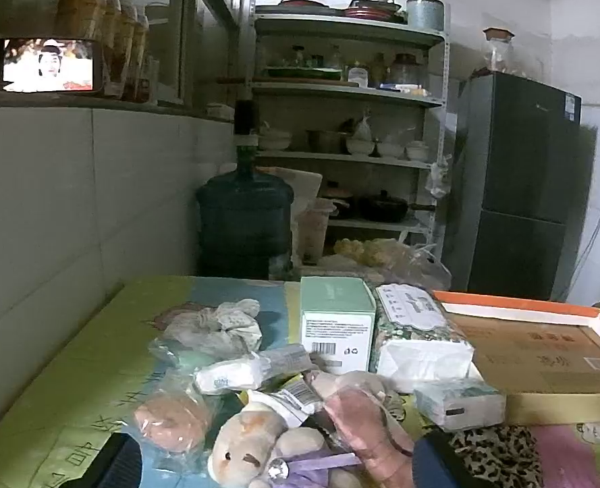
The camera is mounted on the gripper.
1. depth of the point at [270, 88] relative to the point at [137, 148], how much more
Options: 54.2in | 29.8in
54.2in
2. Estimate how far from the lens the point at [228, 345] is.
Options: 7.7in | 14.9in | 4.0in | 28.5in
14.9in
3. I'd like the distance from the camera to the point at [305, 475].
Options: 7.9in | 3.7in
7.9in
4. From this vantage point, how far off is the point at [495, 308]?
Options: 87.1in | 19.8in | 41.5in | 9.4in
19.8in
5. Depth estimate for the point at [79, 204], please.
Options: 18.0in | 8.4in
18.0in
6. What's the distance from my viewpoint to the point at [210, 151]?
Options: 103.0in | 412.8in | 51.4in | 206.2in
51.4in
7. how far between the point at [495, 308] and the point at [305, 475]
Options: 7.7in | 15.7in | 1.8in | 3.8in
15.7in
8. Determine the distance from the point at [79, 204] to the point at [210, 151].
Options: 34.8in | 60.8in
34.8in
